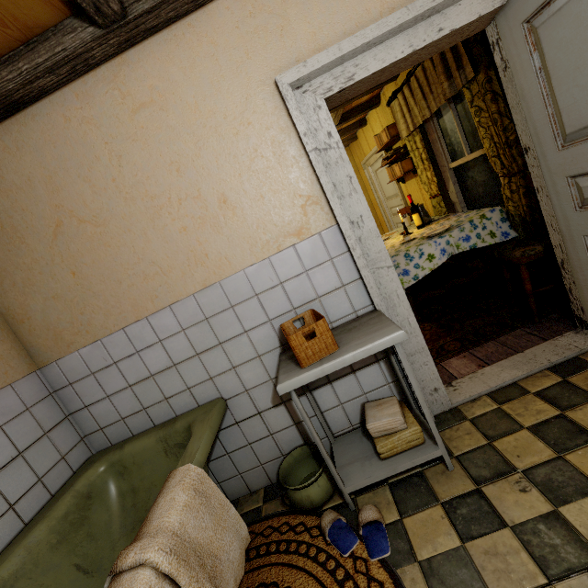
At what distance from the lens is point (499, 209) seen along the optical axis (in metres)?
3.00

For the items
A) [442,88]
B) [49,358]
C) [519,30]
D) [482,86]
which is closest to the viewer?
[519,30]

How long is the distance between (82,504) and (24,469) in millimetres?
373

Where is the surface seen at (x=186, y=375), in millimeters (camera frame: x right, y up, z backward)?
(-721, -543, -1963)

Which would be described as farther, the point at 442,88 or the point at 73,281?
the point at 442,88

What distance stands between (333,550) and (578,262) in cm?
223

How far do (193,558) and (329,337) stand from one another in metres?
1.02

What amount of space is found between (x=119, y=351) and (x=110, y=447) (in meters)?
0.67

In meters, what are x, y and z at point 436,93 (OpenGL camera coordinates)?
(1.47, 2.07, -3.03)

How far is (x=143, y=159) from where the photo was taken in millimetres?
1710

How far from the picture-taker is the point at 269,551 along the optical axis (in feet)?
5.42

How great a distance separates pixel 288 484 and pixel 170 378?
3.45 ft

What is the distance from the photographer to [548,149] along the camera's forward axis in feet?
5.61

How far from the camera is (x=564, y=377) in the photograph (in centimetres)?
184

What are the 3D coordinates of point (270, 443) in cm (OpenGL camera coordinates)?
(-16, -105, -206)

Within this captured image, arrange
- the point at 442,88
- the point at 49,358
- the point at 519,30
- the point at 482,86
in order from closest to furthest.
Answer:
1. the point at 519,30
2. the point at 49,358
3. the point at 482,86
4. the point at 442,88

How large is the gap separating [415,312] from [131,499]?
122 inches

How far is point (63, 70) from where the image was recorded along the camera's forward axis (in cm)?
154

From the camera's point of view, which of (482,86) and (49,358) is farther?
(482,86)

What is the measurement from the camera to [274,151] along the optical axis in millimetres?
1704

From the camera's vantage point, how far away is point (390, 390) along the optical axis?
199 cm

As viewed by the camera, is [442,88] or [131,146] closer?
[131,146]

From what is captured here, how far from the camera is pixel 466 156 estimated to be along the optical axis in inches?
134
